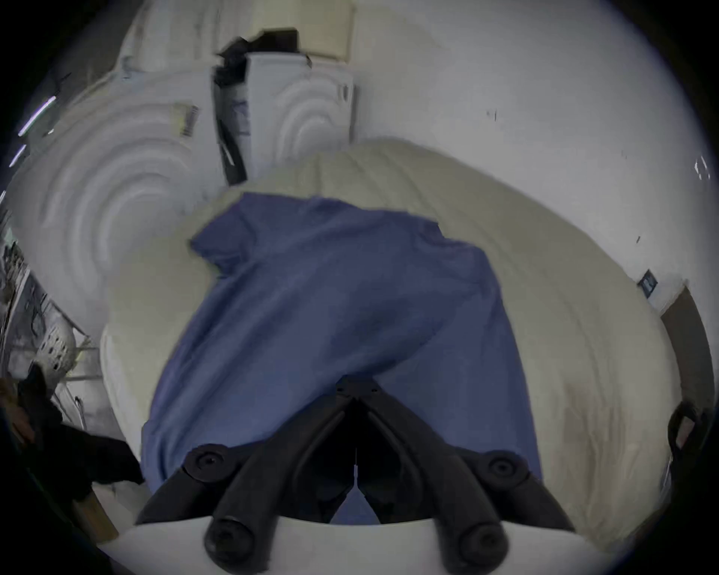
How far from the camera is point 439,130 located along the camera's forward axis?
2.333ft

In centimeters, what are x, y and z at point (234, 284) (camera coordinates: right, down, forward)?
(-12.5, -0.4, 18.7)

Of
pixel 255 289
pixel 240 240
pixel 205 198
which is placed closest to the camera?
pixel 255 289

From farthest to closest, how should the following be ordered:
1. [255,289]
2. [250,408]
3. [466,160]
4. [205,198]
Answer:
1. [466,160]
2. [205,198]
3. [255,289]
4. [250,408]

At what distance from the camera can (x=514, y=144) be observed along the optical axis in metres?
0.578

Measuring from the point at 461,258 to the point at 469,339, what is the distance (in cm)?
10.7

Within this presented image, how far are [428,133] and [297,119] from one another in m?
0.569

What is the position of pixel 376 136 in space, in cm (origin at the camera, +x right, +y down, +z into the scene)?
(8.2, -74.2, 86.2)

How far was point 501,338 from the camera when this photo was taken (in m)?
0.179

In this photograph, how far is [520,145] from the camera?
567mm

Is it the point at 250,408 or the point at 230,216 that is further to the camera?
the point at 230,216

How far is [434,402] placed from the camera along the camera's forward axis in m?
0.141

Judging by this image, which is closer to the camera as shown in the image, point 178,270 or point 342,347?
point 342,347

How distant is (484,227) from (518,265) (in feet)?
0.290

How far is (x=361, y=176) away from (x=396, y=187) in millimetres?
73

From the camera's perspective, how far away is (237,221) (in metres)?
0.250

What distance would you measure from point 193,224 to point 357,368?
32.2cm

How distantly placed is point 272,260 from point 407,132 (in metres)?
0.945

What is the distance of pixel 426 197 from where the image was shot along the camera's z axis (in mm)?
342

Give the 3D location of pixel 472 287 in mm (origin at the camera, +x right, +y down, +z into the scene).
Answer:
(124, -1, 214)

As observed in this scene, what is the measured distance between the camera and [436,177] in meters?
0.422

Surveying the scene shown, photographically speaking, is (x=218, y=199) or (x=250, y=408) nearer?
(x=250, y=408)

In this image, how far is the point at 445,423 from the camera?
132mm
